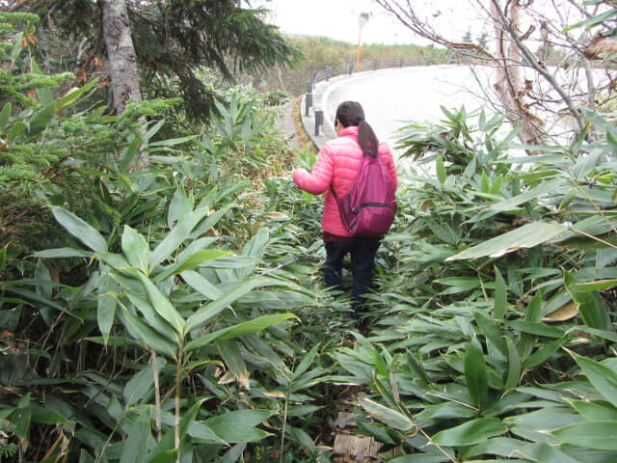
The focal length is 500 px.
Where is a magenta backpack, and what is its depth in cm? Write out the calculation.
Position in the image: (368, 200)
Edges: (362, 235), (377, 155)
Span in pixels = sqrt((377 - 362)^2 + (235 - 155)^2) = 81 px
Real span ≈ 40.2 cm
Distance from the camera = focal length * real span / span in pixels = 500 * 40.2 / 81 = 248.1 cm
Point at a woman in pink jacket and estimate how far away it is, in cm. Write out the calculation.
Position in the image: (341, 180)
Edges: (345, 101), (353, 317)
Span in pixels = sqrt((353 - 345)^2 + (317 - 101)^2) = 216 px
Real span ≈ 109.5 cm
Distance from the camera = focal length * real span / span in pixels = 500 * 109.5 / 216 = 253.5 cm
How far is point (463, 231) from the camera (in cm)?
197.4
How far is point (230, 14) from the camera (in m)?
2.838
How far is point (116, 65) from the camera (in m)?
2.555
